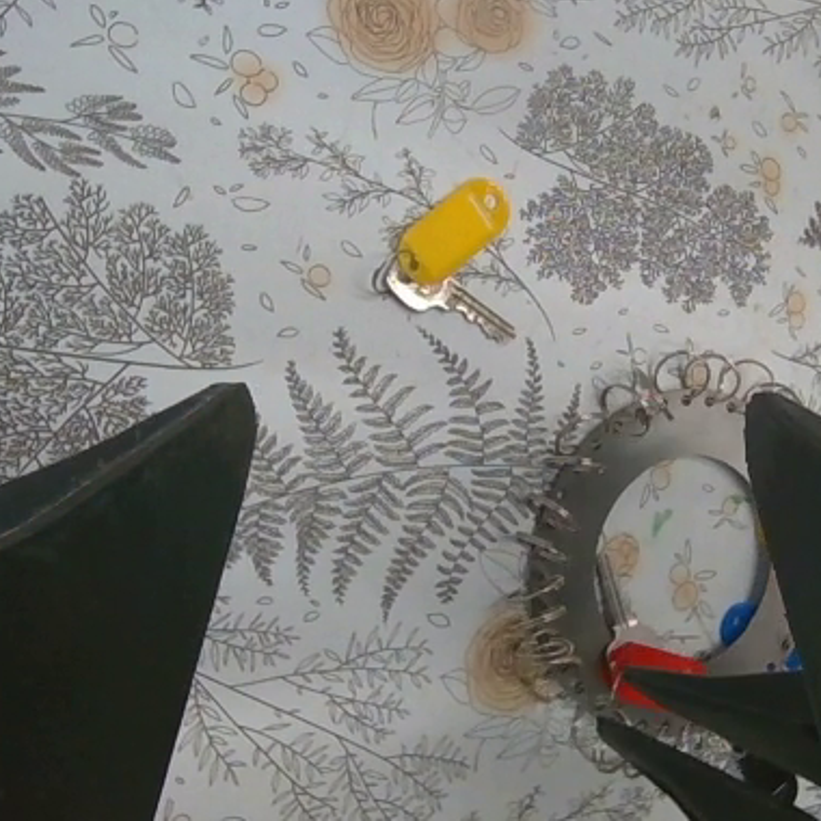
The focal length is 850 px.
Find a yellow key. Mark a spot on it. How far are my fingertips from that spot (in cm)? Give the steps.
Where the fingertips would meet: at (496, 413), depth ≈ 14.9 cm
Yellow key: at (437, 247), depth ≈ 29.6 cm
Ahead = object depth - fingertip depth = 29.6 - 14.9 = 14.7 cm
Right of the fingertips ≈ -2.2 cm
Down from the fingertips ≈ -4.0 cm
Distance = sqrt(ahead^2 + right^2 + down^2) = sqrt(14.7^2 + (-2.2)^2 + (-4.0)^2) = 15.4 cm
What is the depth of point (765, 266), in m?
0.37
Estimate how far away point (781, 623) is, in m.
0.37
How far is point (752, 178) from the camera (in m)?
0.36
